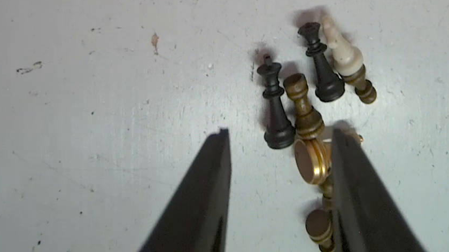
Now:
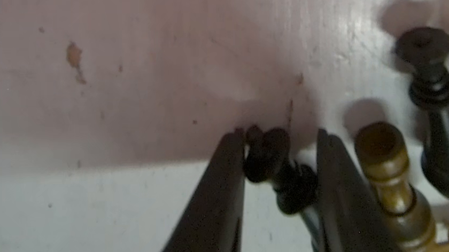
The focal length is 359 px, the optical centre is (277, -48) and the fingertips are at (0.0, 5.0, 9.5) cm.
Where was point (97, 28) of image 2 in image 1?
[167, 26]
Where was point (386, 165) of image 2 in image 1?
[295, 86]
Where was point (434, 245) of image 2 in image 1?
[321, 131]
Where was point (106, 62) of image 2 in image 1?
[169, 43]
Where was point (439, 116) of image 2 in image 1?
[316, 58]
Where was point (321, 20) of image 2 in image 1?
[265, 21]
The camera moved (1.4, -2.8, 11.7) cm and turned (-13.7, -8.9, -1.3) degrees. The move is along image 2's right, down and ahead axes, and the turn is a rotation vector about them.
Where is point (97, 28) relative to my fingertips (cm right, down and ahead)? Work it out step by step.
Same point in image 1: (167, 26)
Lens distortion: small
Corrected for the turn = (167, 26) rotated by (13.7, 8.9, 1.3) degrees = (227, -64)
Shift in x = 227 − 97 = 130 px
Pixels from centre = 227 − 277 = -50 px
Depth = (focal length × move right − pixels from centre × move ahead) / shift = (359 × 1.4 − (-50) × 11.7) / 130 = (502.6 − (-585)) / 130 = 1087.6 / 130 = 8.4 cm
Right of the camera = (x − centre x) × depth / focal length = (97 − 277) × 8.4 / 359 = -4.2 cm
Down from the camera = (y − centre y) × depth / focal length = (28 − (-48)) × 8.4 / 359 = 1.8 cm
From the fingertips = (right, down, depth) − fingertips = (-4.2, 1.8, 8.4) − (0.0, 5.0, 9.5) = (-4.2, -3.2, -1.1) cm
Between the fingers? no
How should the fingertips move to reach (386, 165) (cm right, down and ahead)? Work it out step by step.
Same point in image 1: (295, 86)
Lens distortion: small
Corrected for the turn = (295, 86) rotated by (13.7, 8.9, 1.3) degrees = (347, -3)
Shift in y = -3 − 165 = -168 px
Pixels from centre = -3 − (-48) = 45 px
Depth = (focal length × move down − pixels from centre × move ahead) / shift = (359 × (-2.8) − 45 × 11.7) / (-168) = (-1005.2 − 526.5) / (-168) = -1531.7 / (-168) = 9.1 cm
Right of the camera ≈ 2.8 cm
Down from the camera ≈ 5.1 cm
From the fingertips = (right, down, depth) − fingertips = (2.8, 5.1, 9.1) − (0.0, 5.0, 9.5) = (2.8, 0.1, -0.4) cm
Between the fingers? maybe
